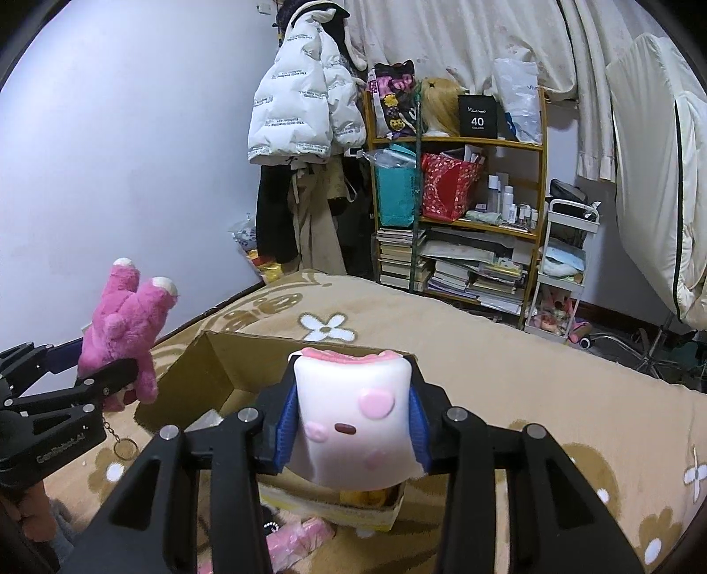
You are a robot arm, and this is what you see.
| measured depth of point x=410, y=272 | 1051 mm |
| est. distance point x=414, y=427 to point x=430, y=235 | 1100 mm |
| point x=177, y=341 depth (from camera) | 473 mm |
